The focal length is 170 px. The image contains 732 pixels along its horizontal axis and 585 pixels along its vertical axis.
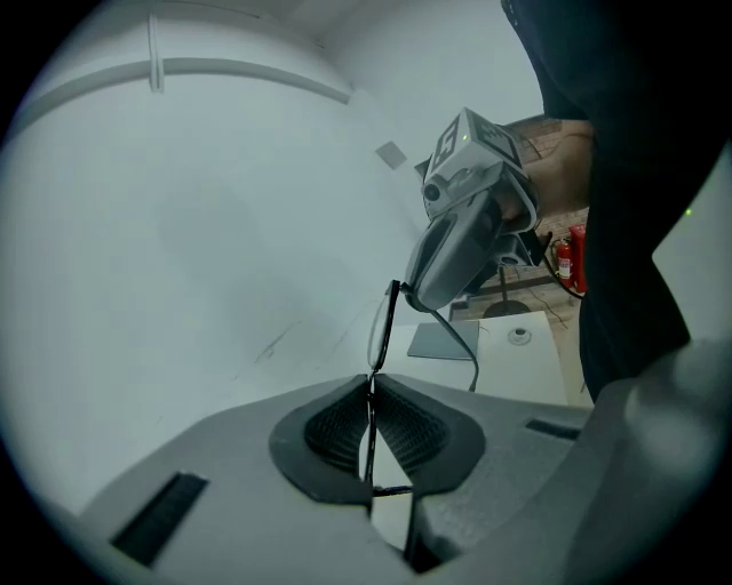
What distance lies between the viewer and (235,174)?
0.37 meters

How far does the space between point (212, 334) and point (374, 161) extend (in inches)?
51.14

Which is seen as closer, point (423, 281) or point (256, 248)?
point (423, 281)

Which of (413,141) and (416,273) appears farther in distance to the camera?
(413,141)

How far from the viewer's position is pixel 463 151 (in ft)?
0.39

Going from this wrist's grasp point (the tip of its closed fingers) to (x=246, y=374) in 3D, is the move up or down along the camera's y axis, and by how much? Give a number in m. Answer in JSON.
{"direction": "down", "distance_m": 0.146}

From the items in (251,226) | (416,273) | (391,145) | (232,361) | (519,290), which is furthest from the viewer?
(519,290)

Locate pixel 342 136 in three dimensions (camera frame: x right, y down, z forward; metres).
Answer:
(-0.149, -0.918, 0.813)

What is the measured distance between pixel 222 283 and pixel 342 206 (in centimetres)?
56.4

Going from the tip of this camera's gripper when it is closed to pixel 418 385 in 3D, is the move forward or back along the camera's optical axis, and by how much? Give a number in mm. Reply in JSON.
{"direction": "back", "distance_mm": 22}

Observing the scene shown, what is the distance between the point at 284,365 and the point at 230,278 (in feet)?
0.86

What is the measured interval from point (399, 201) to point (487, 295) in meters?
1.34

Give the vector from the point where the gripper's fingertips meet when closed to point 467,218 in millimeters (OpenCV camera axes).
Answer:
(68, -109, 6)

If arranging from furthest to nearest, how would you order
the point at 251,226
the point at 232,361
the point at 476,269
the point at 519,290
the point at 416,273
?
the point at 519,290 > the point at 251,226 > the point at 232,361 > the point at 416,273 > the point at 476,269

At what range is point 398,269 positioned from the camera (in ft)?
3.17

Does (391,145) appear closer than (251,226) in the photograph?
No

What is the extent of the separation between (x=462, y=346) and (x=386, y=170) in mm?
1286

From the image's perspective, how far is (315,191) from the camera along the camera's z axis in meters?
0.60

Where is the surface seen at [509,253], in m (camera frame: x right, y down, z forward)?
(0.145, -0.039, 0.145)

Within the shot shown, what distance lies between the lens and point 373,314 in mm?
726

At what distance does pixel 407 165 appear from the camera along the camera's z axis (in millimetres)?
1170

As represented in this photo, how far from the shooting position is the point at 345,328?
0.60 m

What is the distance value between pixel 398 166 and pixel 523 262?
1.42 metres

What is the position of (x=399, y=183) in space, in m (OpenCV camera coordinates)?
(0.263, -0.890, 1.274)

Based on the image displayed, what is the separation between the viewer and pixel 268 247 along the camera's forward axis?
0.44m

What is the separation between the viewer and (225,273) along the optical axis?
348 millimetres

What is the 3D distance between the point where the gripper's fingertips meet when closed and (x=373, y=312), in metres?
0.62
